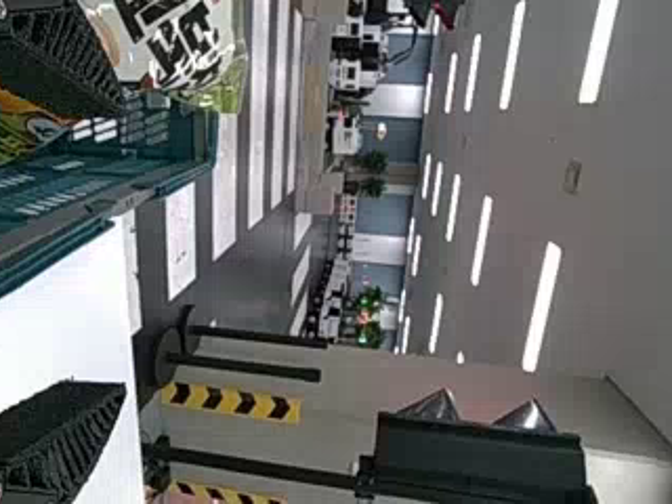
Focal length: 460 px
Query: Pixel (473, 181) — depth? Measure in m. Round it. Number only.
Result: 7.35
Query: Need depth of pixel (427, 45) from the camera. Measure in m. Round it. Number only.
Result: 13.82
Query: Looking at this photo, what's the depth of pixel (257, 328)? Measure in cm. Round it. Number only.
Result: 492
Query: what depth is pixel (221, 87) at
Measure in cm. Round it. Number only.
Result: 37
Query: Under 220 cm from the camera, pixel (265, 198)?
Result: No
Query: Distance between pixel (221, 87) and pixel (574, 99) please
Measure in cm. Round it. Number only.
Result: 436
